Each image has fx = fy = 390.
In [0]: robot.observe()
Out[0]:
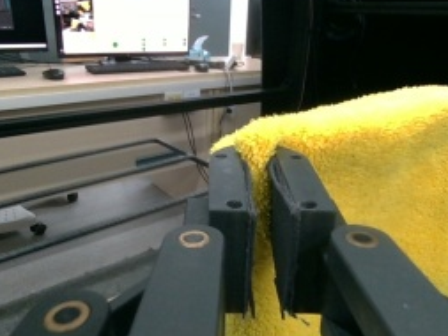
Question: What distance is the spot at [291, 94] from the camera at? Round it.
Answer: Around 1.5 m

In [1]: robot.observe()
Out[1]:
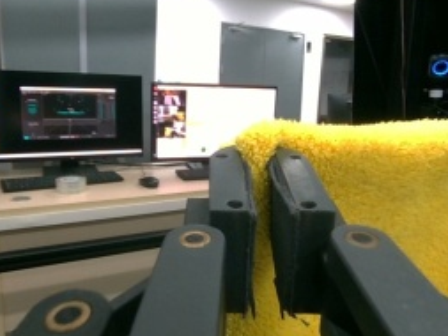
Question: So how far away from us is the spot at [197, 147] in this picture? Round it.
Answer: Around 1.8 m

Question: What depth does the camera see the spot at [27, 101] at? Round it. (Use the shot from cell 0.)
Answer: Around 1.2 m

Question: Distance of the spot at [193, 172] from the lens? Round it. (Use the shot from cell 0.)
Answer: Around 1.9 m

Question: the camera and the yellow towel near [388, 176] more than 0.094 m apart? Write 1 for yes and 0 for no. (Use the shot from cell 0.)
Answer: 1

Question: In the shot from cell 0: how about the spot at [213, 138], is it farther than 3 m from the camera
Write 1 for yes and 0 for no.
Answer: 0

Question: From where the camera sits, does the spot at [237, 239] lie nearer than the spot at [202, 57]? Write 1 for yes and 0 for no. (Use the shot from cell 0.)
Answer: 1

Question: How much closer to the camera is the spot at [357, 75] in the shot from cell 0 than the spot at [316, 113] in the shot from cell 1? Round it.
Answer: 4.4 m

